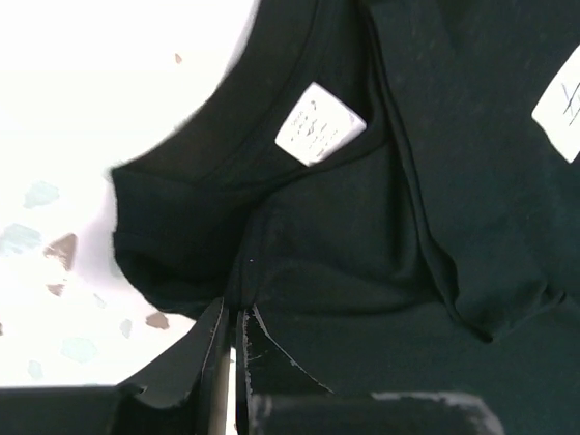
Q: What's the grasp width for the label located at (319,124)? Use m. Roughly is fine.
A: Around 0.03 metres
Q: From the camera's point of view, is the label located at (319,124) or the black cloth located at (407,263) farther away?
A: The black cloth
